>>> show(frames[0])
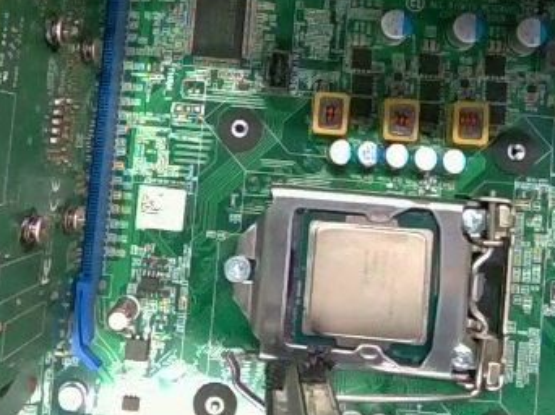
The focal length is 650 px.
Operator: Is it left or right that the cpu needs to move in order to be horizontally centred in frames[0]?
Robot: left
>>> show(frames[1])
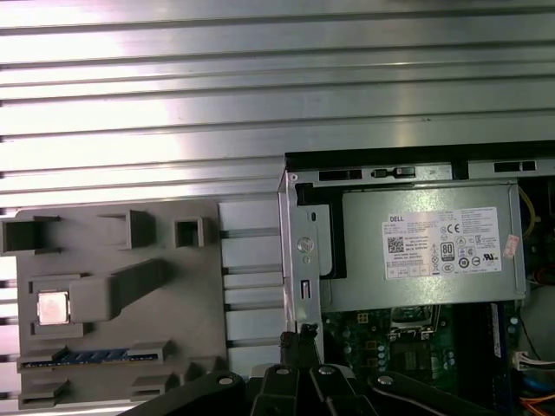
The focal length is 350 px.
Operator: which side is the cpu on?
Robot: left
